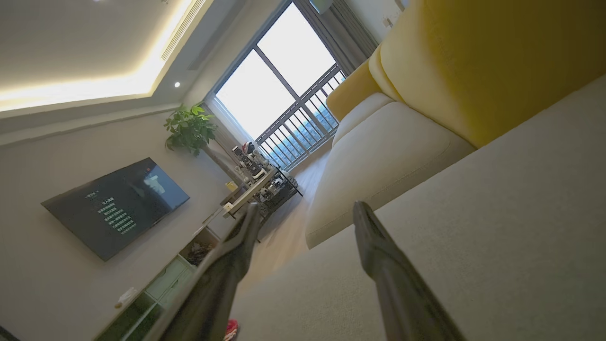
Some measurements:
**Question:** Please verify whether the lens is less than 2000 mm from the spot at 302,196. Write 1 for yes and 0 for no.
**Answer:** 0

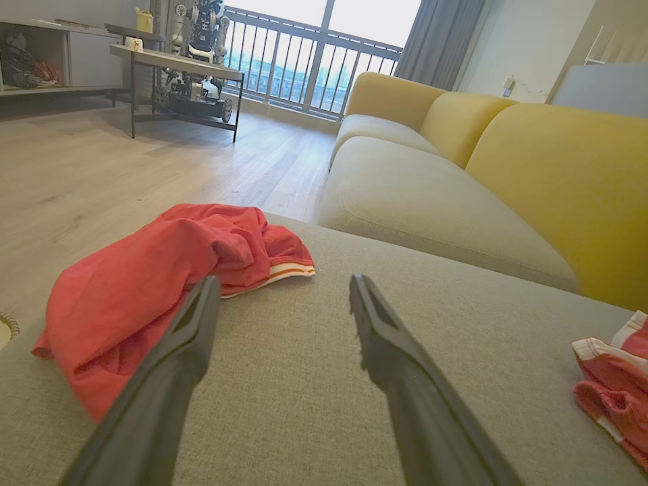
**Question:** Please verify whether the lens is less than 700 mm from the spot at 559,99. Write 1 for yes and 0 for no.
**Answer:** 0

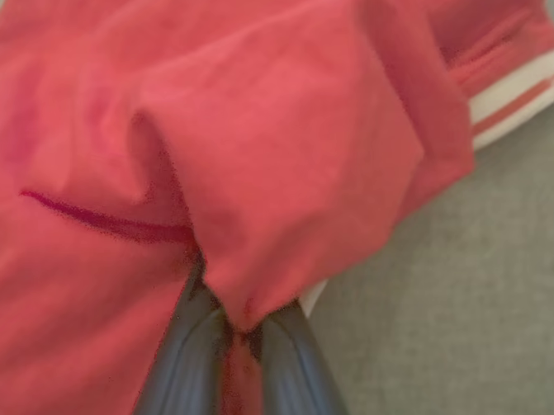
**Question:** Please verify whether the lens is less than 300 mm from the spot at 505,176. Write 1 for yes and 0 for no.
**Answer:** 1

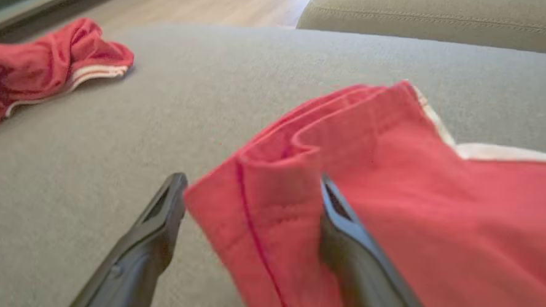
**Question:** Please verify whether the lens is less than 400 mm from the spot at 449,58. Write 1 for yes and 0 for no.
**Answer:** 1

